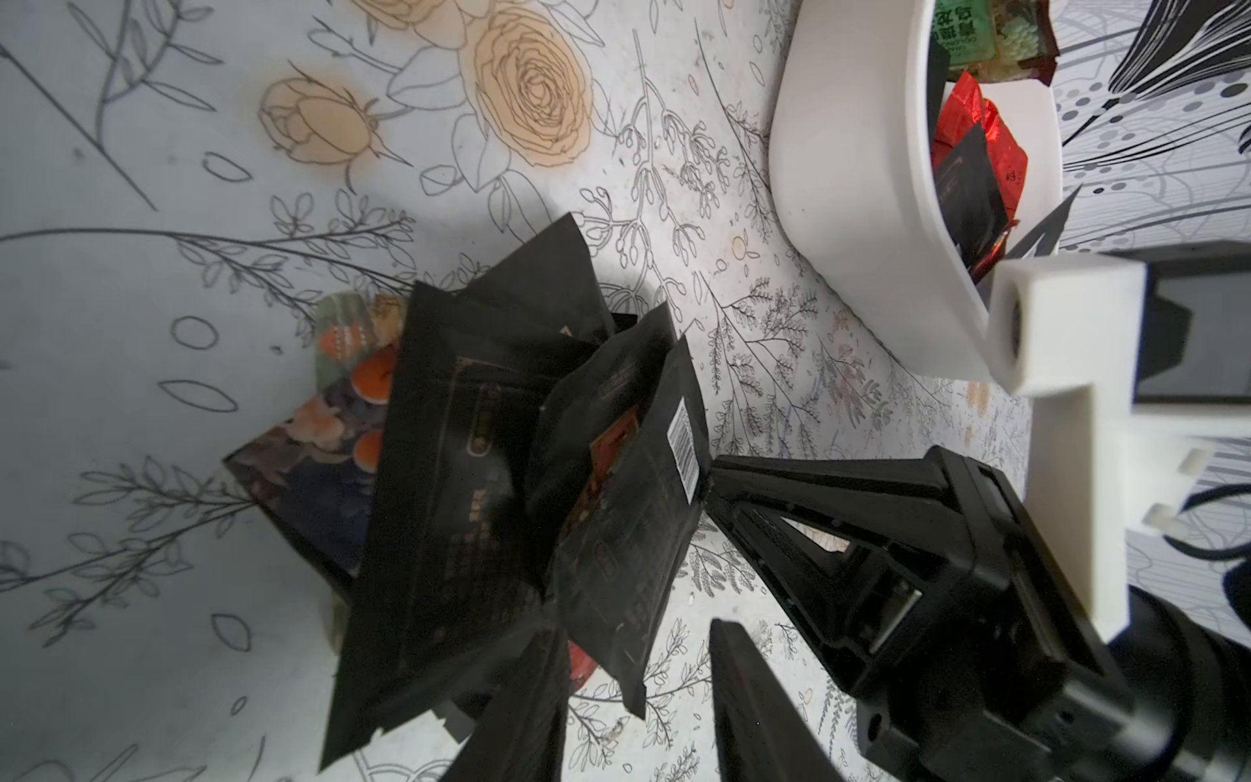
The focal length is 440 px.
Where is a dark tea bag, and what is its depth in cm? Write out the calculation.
Pixel: (619, 555)
Opposite edges: (593, 658), (681, 339)
Size in the image = sqrt((681 - 593)**2 + (658 - 339)**2) = 331 px
Real size ~ 8.7 cm
Depth = focal length * real size / size in the image = 440 * 8.7 / 331 = 11.6 cm
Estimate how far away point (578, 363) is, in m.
0.109
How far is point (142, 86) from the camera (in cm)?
7.8
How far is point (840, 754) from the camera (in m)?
0.270
